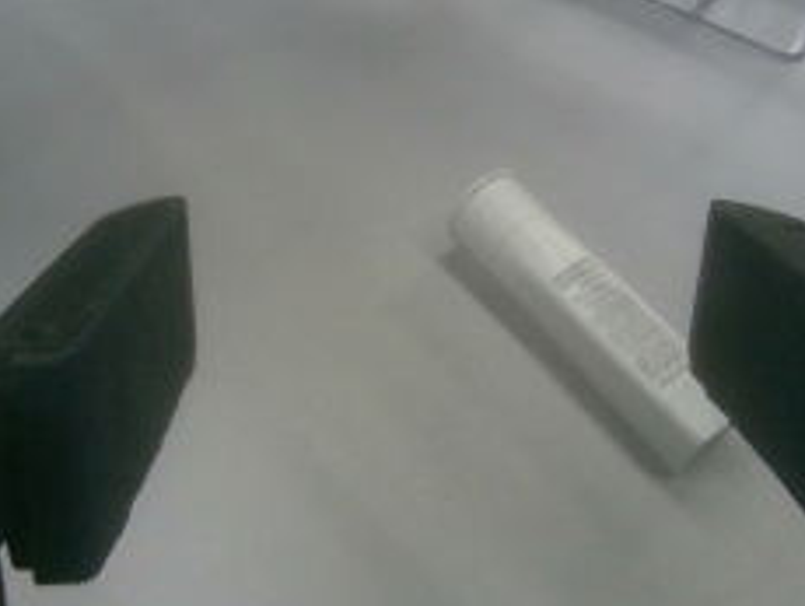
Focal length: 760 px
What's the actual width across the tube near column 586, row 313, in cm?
About 2.3 centimetres
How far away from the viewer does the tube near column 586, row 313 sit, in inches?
About 7.5 inches
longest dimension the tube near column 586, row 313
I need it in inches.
About 3.4 inches
